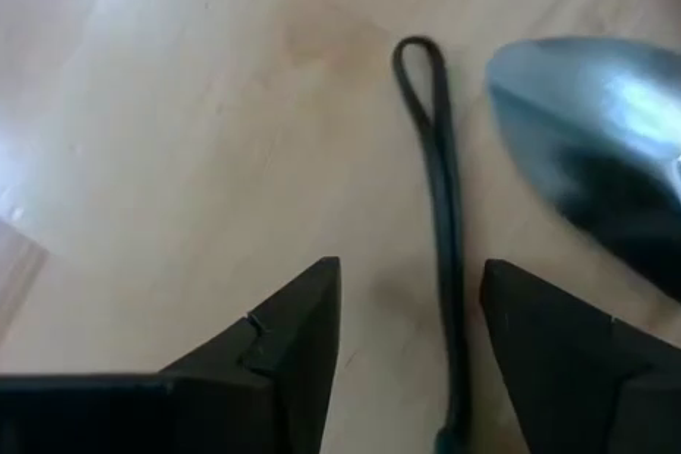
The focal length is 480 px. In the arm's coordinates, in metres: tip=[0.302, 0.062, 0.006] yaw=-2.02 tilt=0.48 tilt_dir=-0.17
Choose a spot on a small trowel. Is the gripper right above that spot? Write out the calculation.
Small trowel: pixel (678, 160)
Spot straight below the gripper: (416, 276)
Error right in the picture ≈ 0.053 m
Error up in the picture ≈ 0.024 m
Picture right, in the arm's axes = (cos(yaw), sin(yaw)) = (cos(-2.02), sin(-2.02)) = (-0.434, -0.901)
Picture up, in the arm's axes = (-sin(yaw), cos(yaw)) = (0.901, -0.434)
Move = error right × picture right + error up × picture up = 0.053 × (-0.434, -0.901) + 0.024 × (0.901, -0.434) = (-0.001, -0.058) m
Target = tip + move = (0.302, 0.062) + (-0.001, -0.058) = (0.301, 0.004) m
Length of the move = √((-0.001)² + (-0.058)²) = 0.058 m
Lined up (within 0.02 m)? 0.058 ≥ 0.02, so no
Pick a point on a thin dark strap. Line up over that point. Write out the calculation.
Thin dark strap: pixel (437, 138)
Spot straight below the gripper: (416, 276)
Error right in the picture ≈ 0.006 m
Error up in the picture ≈ 0.032 m
Picture right, in the arm's axes = (cos(yaw), sin(yaw)) = (cos(-2.02), sin(-2.02)) = (-0.434, -0.901)
Picture up, in the arm's axes = (-sin(yaw), cos(yaw)) = (0.901, -0.434)
Move = error right × picture right + error up × picture up = 0.006 × (-0.434, -0.901) + 0.032 × (0.901, -0.434) = (0.026, -0.019) m
Target = tip + move = (0.302, 0.062) + (0.026, -0.019) = (0.328, 0.043) m
Length of the move = √(0.026² + (-0.019)²) = 0.032 m
Lined up before moving (within 0.02 m)? 0.032 ≥ 0.02, so no
